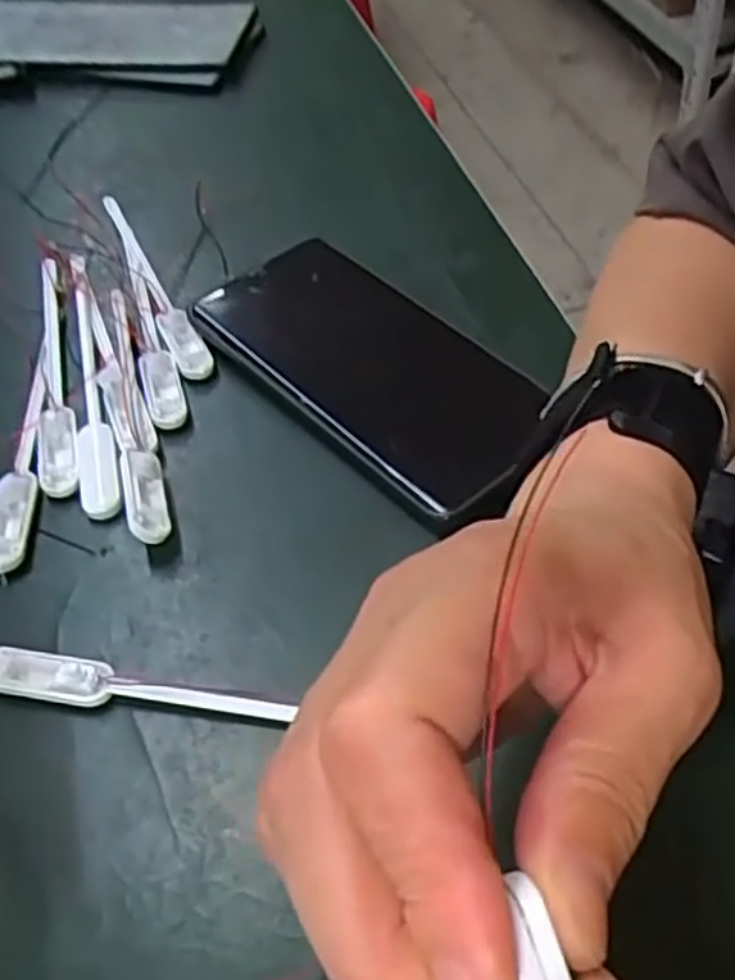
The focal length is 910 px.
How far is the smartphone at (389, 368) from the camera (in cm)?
36.9
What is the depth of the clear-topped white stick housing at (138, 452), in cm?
36.0
